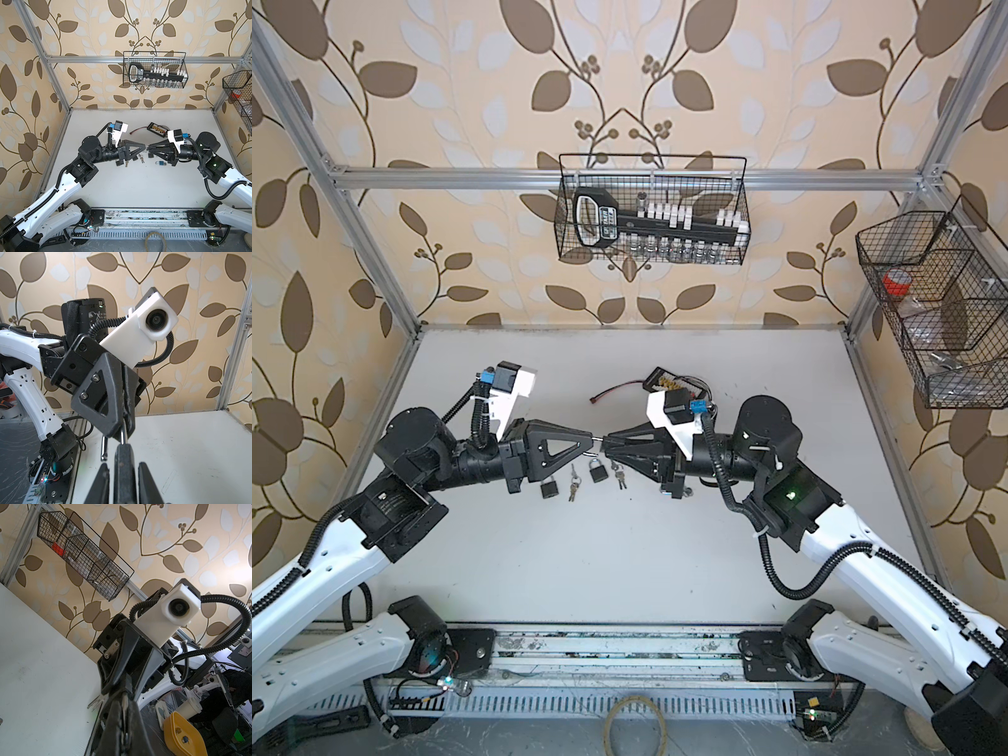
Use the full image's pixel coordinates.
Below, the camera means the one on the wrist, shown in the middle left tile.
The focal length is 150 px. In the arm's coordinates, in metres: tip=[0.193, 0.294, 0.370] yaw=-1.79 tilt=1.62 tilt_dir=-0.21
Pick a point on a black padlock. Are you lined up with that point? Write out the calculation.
Black padlock: at (123, 478)
Going straight down, the gripper lands at: (122, 471)
Error right in the picture ~ 0.000 m
Error up in the picture ~ -0.015 m
Picture right, in the arm's axes = (cos(yaw), sin(yaw)) = (cos(-1.79), sin(-1.79)) = (-0.217, -0.976)
Picture up, in the arm's axes = (-sin(yaw), cos(yaw)) = (0.976, -0.217)
Move = error right * picture right + error up * picture up = 0.000 * (-0.217, -0.976) + (-0.015) * (0.976, -0.217) = (-0.015, 0.003) m
Target = tip + move = (0.193, 0.294) + (-0.015, 0.003) = (0.178, 0.297) m
Length of the move = sqrt((-0.015)**2 + 0.003**2) = 0.015 m
Lined up (within 0.02 m)? 0.015 < 0.02, so yes
